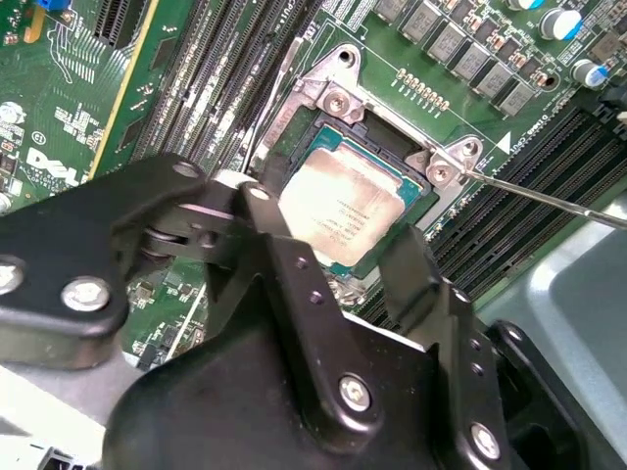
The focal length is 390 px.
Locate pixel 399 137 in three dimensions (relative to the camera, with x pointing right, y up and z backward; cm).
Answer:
(3.2, 3.5, -14.2)

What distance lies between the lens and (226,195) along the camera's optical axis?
111mm

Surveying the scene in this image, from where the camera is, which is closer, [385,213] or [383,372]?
[383,372]

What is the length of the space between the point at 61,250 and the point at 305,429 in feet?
0.160

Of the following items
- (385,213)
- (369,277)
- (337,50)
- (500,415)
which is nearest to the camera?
(500,415)

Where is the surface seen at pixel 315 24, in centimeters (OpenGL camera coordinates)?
(0.1, 6.6, -12.3)

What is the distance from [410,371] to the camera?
0.269 ft

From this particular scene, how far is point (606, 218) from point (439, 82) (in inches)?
2.64

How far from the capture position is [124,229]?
0.077 meters

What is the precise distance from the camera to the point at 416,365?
0.084 meters

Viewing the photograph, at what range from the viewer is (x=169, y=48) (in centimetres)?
11.9

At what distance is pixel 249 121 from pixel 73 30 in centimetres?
6.4

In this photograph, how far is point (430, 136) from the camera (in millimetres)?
141

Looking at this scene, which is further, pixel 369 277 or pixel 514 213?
pixel 369 277

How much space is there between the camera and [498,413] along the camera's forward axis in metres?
0.075

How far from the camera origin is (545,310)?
0.523 feet

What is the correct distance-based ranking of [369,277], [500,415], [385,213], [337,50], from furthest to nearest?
[369,277], [385,213], [337,50], [500,415]

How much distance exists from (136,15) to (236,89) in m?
0.037

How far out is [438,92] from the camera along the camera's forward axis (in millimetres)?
133

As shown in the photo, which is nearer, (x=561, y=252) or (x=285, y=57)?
(x=285, y=57)

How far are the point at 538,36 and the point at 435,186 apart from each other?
5.8 cm

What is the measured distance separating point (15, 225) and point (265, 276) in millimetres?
46

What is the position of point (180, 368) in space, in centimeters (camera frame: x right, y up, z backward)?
(-2.0, -2.1, -5.9)
